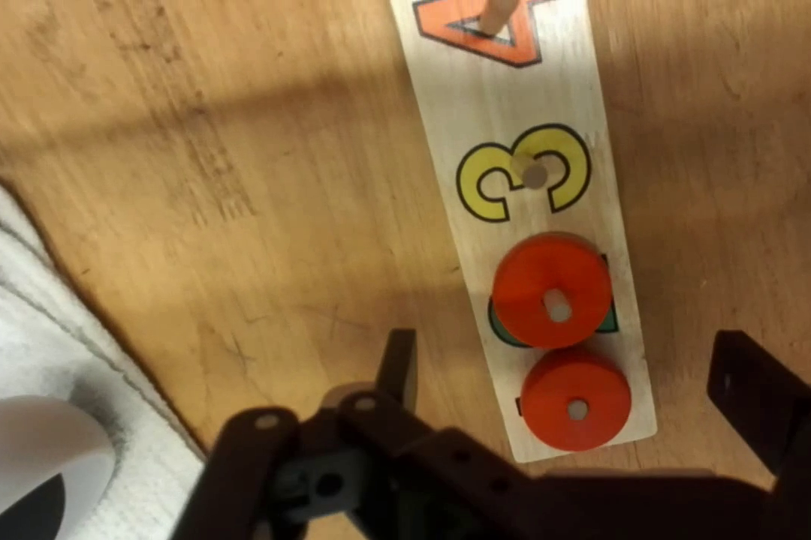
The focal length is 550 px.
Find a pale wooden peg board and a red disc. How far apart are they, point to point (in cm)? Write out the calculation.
Pale wooden peg board: pixel (484, 98), depth: about 17.1 cm
Red disc: pixel (574, 398), depth: about 18.6 cm
Offset across the image: about 10.2 cm
Depth offset = 18.6 - 17.1 = 1.5 cm
Total distance = sqrt(offset across the image^2 + depth offset^2) = sqrt(10.2^2 + 1.5^2) = 10.3 cm
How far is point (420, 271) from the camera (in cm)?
19.2
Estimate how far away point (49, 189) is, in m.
0.184
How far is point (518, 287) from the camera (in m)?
0.179
